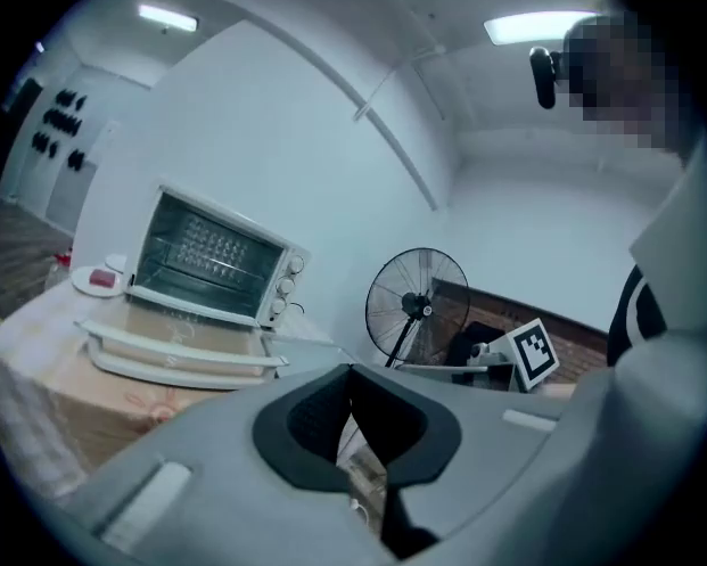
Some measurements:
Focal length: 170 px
Can you tell me whether the spot at pixel x=501, y=270 or the spot at pixel x=376, y=162 is closer to the camera? Answer: The spot at pixel x=376, y=162 is closest.
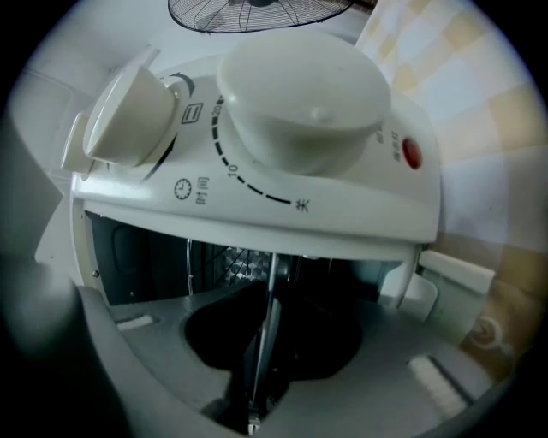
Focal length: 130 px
Can you tell me whether the spot at pixel x=245, y=261 or the spot at pixel x=275, y=274 is closer to the camera? Answer: The spot at pixel x=275, y=274 is closest.
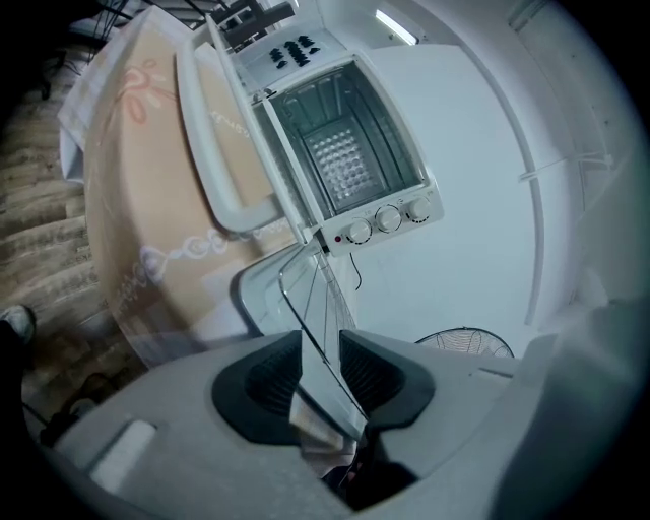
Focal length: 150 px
Can you tell me whether the spot at pixel x=399, y=206 or the spot at pixel x=287, y=289 is closer to the camera? Answer: The spot at pixel x=287, y=289 is closest.
